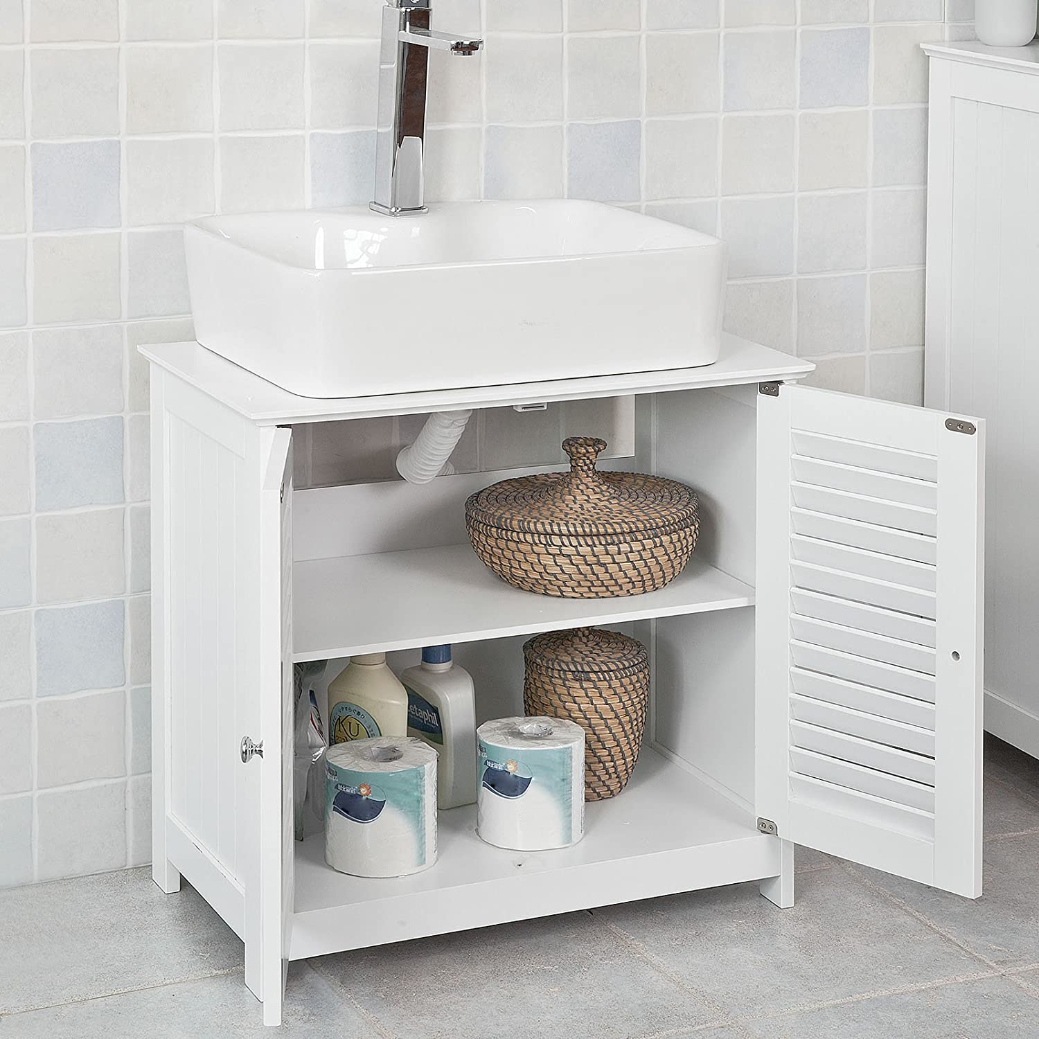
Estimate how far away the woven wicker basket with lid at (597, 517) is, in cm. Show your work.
Opposite edges: (465, 517), (700, 517)
Real size ≈ 29.5 cm
Size in the image = 700 − 465 = 235 px
Focal length ≈ 3280 px
Depth = focal length × real size ÷ size in the image = 3280 × 29.5 ÷ 235 = 411.7 cm
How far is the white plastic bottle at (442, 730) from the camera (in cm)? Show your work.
Opposite edges: (433, 646), (452, 809)
Real size ≈ 21.7 cm
Size in the image = √((452 − 433)² + (809 − 646)²) = 164 px
Depth = focal length × real size ÷ size in the image = 3280 × 21.7 ÷ 164 = 434.0 cm
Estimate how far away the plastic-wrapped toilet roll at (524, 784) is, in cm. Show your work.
Opposite edges: (530, 717), (530, 851)
Real size ≈ 16.7 cm
Size in the image = 851 − 717 = 134 px
Depth = focal length × real size ÷ size in the image = 3280 × 16.7 ÷ 134 = 408.8 cm
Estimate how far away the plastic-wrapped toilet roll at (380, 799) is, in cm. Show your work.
Opposite edges: (380, 737), (380, 878)
Real size ≈ 17.0 cm
Size in the image = 878 − 737 = 141 px
Depth = focal length × real size ÷ size in the image = 3280 × 17.0 ÷ 141 = 395.5 cm
